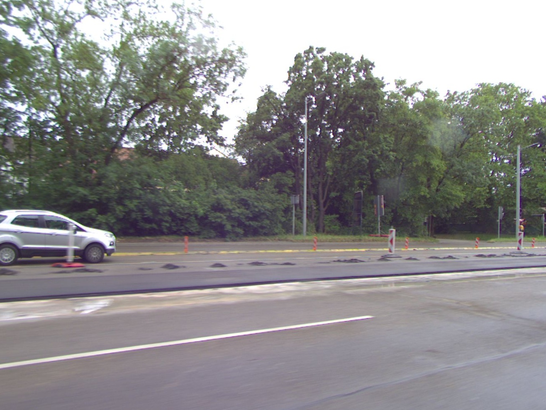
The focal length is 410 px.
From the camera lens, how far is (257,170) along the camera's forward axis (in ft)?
121

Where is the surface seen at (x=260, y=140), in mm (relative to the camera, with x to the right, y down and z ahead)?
(-991, -4751, 31577)

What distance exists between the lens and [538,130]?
66747 mm

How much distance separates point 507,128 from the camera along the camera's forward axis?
2360 inches

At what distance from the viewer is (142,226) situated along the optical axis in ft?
90.6

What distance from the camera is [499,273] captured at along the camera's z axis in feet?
42.6

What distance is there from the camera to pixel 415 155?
36506 millimetres

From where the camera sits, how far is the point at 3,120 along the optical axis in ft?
86.6

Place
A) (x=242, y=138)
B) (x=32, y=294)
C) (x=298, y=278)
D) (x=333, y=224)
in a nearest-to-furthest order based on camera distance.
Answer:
(x=32, y=294) < (x=298, y=278) < (x=242, y=138) < (x=333, y=224)

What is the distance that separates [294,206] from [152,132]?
13.5 m

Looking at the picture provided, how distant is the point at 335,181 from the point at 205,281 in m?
27.4

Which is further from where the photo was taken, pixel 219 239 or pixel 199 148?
pixel 199 148

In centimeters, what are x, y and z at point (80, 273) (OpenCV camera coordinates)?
(-484, 166, 980)

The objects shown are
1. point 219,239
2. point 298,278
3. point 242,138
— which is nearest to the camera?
point 298,278

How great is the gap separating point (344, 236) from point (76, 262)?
22676mm

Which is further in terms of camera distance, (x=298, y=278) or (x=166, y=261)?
(x=166, y=261)

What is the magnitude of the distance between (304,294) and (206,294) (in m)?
2.01

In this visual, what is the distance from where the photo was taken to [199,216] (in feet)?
86.8

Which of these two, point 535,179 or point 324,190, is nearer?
point 324,190

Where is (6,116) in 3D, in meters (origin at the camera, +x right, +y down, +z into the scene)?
(-17.63, -5.65, 25.76)

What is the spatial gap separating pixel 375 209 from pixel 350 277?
24.6 metres

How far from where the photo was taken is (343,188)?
37.6 metres

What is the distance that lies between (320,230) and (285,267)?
19.7 metres
